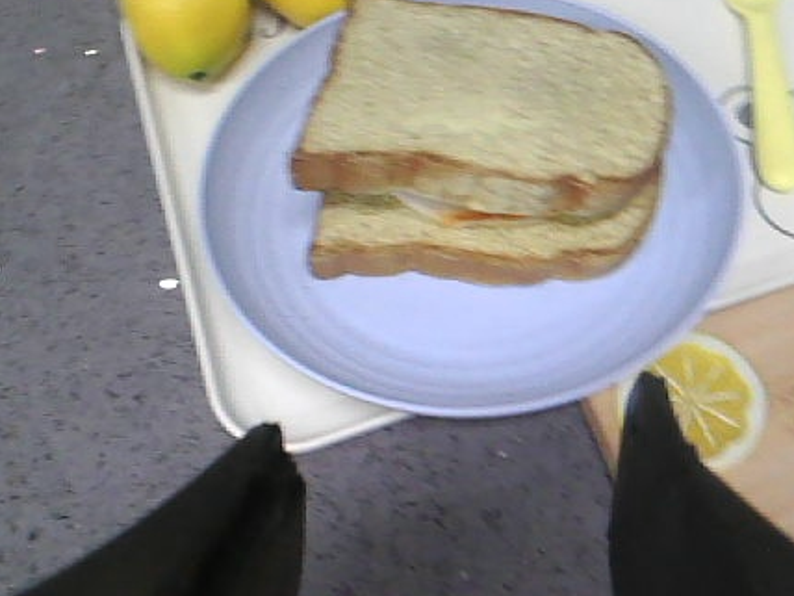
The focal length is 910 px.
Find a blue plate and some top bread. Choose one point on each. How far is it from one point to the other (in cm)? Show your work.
Blue plate: at (409, 342), depth ~ 37.9 cm
Top bread: at (486, 110), depth ~ 35.2 cm
Offset in the image plane ~ 9.7 cm
Depth offset = 37.9 - 35.2 = 2.7 cm
Straight-line distance = sqrt(offset in the image plane**2 + depth offset**2) = sqrt(9.7**2 + 2.7**2) = 10.1 cm
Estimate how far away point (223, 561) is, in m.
0.09
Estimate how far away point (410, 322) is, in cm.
38.3
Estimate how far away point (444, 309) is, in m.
0.39
